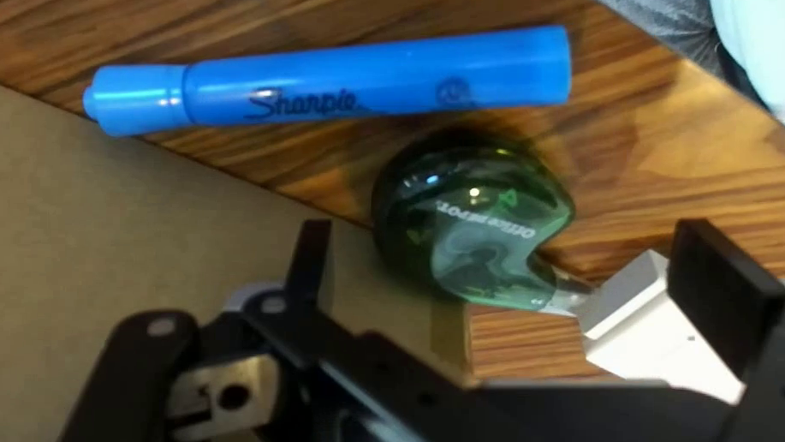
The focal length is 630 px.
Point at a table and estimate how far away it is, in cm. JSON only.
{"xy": [697, 151], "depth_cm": 17.1}
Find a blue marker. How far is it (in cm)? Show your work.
Location: (363, 79)
Edges: (82, 99), (571, 64)
Apparent span = sqrt((571 - 82)^2 + (99 - 64)^2) = 490 px
Physical span: about 12.0 cm
Depth = focal length * physical span / apparent span = 630 * 12.0 / 490 = 15.4 cm
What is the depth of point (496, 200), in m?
0.163
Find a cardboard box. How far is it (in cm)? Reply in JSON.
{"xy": [2, 220], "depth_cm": 14.2}
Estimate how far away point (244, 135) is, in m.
0.177
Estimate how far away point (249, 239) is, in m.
0.171
